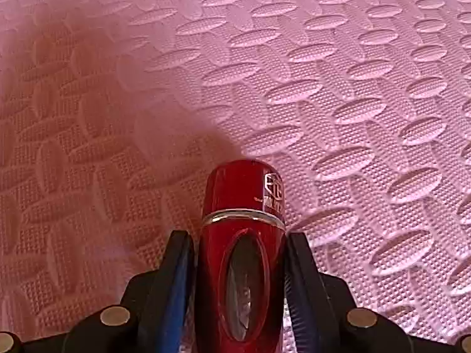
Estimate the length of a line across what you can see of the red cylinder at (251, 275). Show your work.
True size ≈ 2.5 cm
Opposite edges: (197, 273), (283, 277)
Size in pixels = √((283 − 197)² + (277 − 273)²) = 86 px
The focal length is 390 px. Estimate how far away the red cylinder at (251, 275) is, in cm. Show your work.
Distance = focal length × true size ÷ size in pixels = 390 × 2.5 ÷ 86 = 11.3 cm
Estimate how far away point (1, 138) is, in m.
0.16
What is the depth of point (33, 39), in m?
0.21
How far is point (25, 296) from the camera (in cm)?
11.5
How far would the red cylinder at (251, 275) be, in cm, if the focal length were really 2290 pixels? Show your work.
Distance = focal length × true size ÷ size in pixels = 2290 × 2.5 ÷ 86 = 66.6 cm
